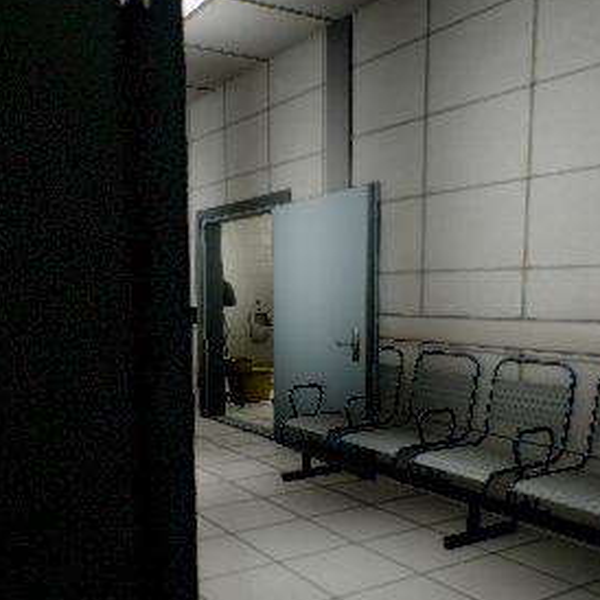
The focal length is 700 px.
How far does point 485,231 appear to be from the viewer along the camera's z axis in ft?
14.0

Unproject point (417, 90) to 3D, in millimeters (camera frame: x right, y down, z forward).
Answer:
(739, -1303, 4757)

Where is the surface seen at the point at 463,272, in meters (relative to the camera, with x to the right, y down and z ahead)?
(0.99, -0.14, 4.40)

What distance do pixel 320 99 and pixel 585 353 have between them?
3000mm

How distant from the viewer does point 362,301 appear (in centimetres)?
487

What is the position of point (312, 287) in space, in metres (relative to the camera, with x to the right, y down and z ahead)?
(0.08, -0.06, 5.48)

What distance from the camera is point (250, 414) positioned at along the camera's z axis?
765 cm

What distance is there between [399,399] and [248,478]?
1232mm

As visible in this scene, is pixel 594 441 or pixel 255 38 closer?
pixel 594 441

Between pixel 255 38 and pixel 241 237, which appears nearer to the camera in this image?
pixel 255 38

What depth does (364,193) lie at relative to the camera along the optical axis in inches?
191

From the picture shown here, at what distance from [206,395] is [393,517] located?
3.71m

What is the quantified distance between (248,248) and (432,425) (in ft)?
25.1

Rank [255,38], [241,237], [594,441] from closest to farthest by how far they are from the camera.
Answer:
[594,441] → [255,38] → [241,237]

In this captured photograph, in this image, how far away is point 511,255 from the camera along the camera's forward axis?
13.4 ft

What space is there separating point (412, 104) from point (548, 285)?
1.61 meters

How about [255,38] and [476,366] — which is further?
[255,38]

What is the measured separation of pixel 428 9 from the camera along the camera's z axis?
468cm

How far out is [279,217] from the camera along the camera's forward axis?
5.96 meters

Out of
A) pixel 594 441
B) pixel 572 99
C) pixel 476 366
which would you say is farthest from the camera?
pixel 476 366

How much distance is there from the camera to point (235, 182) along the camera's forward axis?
269 inches

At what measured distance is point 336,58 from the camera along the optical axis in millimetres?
5437

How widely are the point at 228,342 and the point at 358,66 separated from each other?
701 cm
